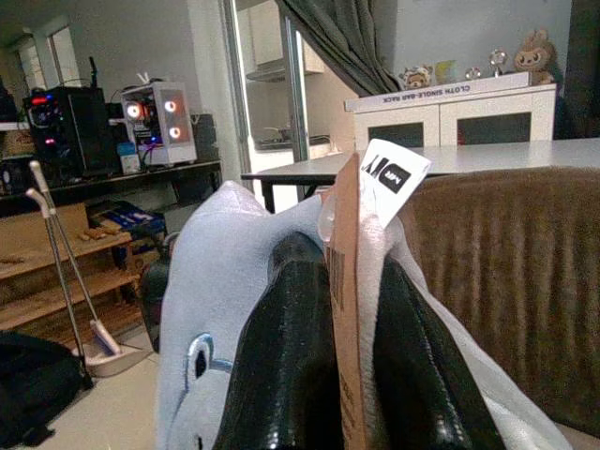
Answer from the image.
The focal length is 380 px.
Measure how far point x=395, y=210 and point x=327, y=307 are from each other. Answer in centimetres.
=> 3.2 cm
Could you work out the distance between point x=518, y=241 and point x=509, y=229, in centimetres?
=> 2.4 cm
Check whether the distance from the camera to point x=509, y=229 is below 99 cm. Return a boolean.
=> true
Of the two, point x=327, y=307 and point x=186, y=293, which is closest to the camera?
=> point x=327, y=307
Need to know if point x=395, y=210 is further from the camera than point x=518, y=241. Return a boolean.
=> false
